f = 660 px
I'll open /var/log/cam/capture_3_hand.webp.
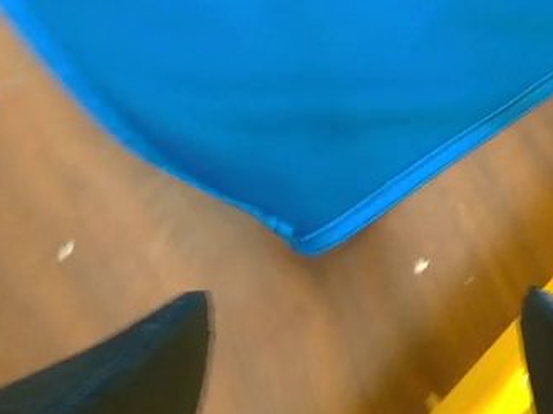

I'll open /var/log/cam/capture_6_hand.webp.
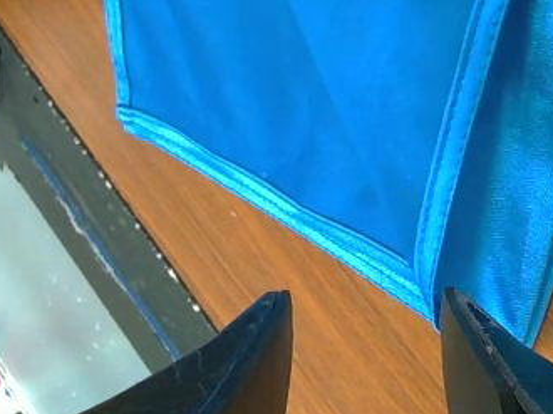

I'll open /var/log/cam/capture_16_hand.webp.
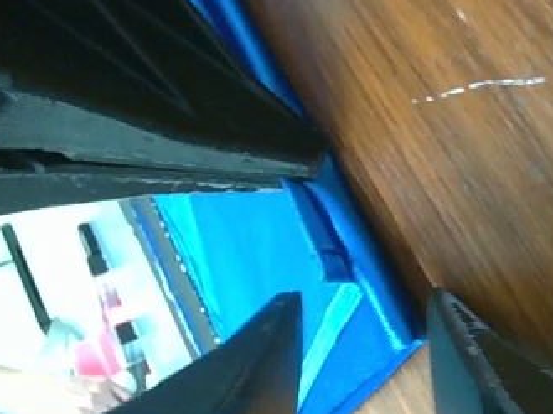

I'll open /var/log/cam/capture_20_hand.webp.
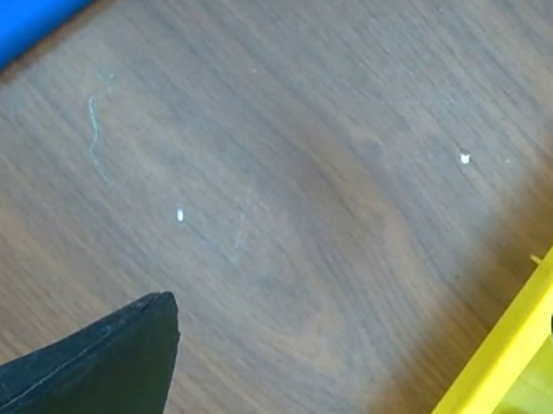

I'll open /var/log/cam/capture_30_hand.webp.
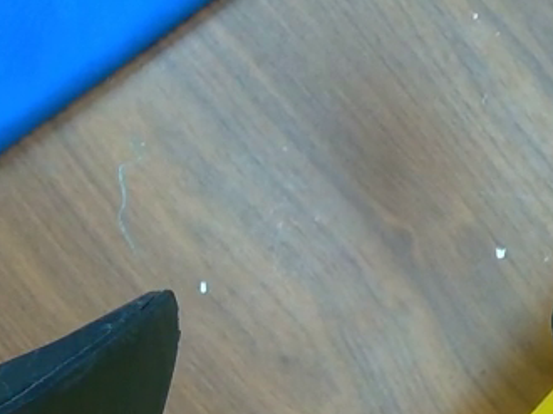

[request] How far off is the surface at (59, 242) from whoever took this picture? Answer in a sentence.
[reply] It's about 0.333 meters away.
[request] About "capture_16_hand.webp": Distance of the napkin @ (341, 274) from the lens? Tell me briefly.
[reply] 0.163 meters, roughly.
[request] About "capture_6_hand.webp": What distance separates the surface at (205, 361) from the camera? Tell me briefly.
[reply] Roughly 0.102 meters from the viewpoint.
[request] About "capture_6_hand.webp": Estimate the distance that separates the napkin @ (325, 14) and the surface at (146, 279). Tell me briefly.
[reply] About 0.251 meters apart.
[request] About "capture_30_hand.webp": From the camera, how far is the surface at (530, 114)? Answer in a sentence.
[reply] I'd estimate 0.277 meters.
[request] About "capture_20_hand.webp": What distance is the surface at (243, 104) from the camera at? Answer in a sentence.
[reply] The surface at (243, 104) sits about 0.319 meters away.
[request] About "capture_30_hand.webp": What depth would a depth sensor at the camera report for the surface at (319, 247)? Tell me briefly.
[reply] Close to 0.307 meters.
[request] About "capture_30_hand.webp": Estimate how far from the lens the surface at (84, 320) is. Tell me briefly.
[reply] Approximately 0.338 meters.
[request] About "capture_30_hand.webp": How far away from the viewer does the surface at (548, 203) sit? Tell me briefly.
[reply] Estimated at 0.282 meters.
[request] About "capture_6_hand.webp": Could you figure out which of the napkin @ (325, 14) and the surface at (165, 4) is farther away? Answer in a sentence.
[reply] The surface at (165, 4) is farther.
